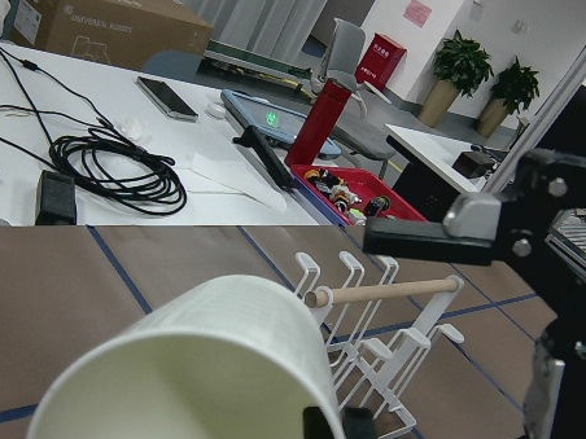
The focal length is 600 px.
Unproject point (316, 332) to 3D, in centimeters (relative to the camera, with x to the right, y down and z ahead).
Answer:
(0.8, 3.8, 20.0)

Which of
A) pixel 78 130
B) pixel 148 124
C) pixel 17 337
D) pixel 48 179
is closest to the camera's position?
pixel 17 337

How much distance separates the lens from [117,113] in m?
1.201

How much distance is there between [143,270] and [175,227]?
0.120 meters

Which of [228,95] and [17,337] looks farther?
[228,95]

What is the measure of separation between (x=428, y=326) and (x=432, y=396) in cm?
15.0

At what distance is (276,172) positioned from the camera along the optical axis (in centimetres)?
129.6

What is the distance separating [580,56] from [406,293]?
0.866 m

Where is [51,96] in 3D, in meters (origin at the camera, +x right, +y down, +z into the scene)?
(-0.448, -0.228, 1.124)

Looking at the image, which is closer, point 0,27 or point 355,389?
point 355,389

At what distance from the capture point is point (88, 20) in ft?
9.142

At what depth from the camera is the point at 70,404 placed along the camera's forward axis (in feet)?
0.533

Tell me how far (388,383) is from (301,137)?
0.795m

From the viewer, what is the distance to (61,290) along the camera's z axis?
24.02 inches

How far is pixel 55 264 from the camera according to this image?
2.095 feet

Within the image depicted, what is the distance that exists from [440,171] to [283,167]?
90.0cm

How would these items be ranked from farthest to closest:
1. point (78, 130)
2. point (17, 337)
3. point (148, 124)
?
point (148, 124)
point (78, 130)
point (17, 337)

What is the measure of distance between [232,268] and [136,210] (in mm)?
235

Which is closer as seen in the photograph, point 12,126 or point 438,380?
point 438,380

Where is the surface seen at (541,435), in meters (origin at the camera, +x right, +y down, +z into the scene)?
(0.078, 0.068, 0.186)

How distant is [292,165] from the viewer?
1399 mm

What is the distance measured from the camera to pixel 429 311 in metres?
0.662

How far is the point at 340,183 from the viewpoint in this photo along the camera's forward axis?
4.487 ft
